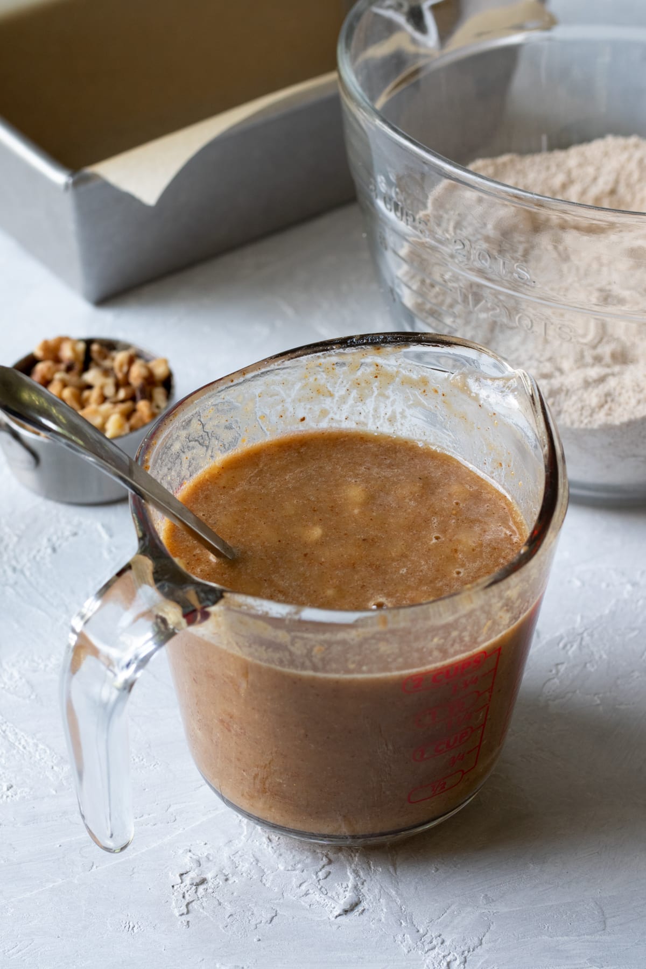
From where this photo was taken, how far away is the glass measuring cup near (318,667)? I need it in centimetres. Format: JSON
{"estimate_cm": 44.2}

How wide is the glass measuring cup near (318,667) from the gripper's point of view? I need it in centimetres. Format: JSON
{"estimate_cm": 12.4}

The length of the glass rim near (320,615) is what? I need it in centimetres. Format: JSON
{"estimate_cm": 11.6}

